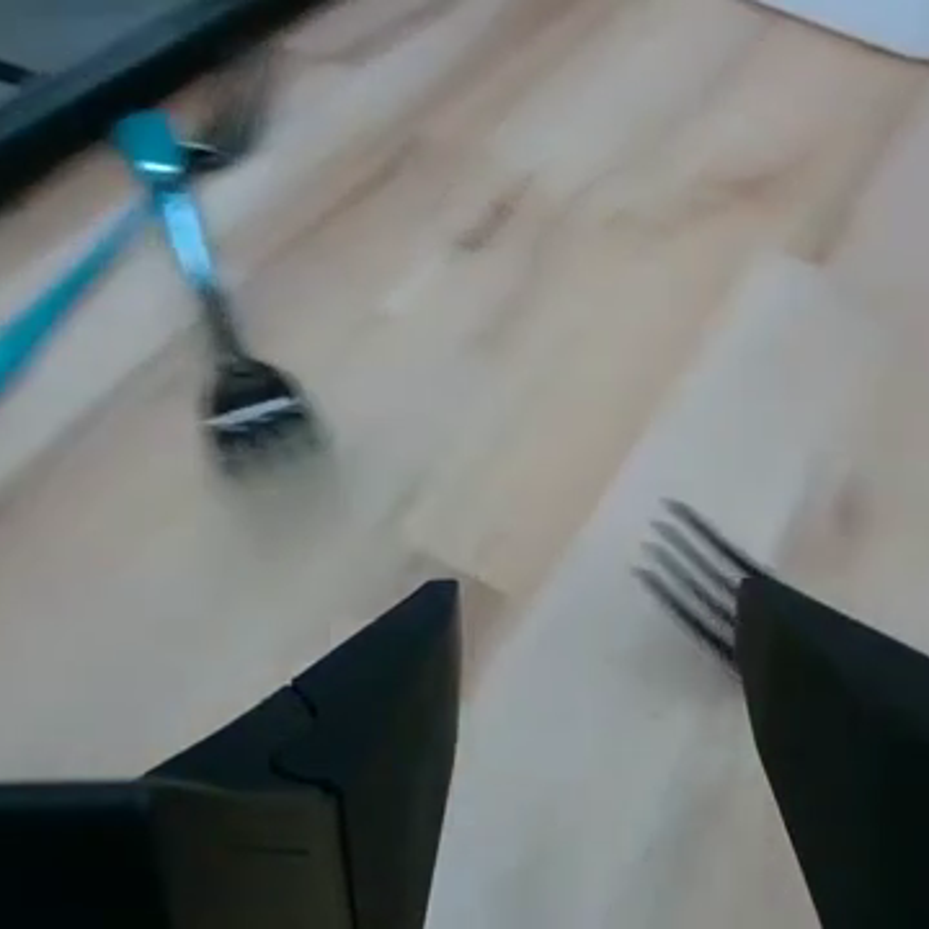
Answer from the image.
Q1. The silver fork seen at (695, 574): left or right of the hand?
A1. right

Q2. How far away along the pointing direction is the silver fork seen at (695, 574) from the gripper fingertips?
A2. about 79 millimetres

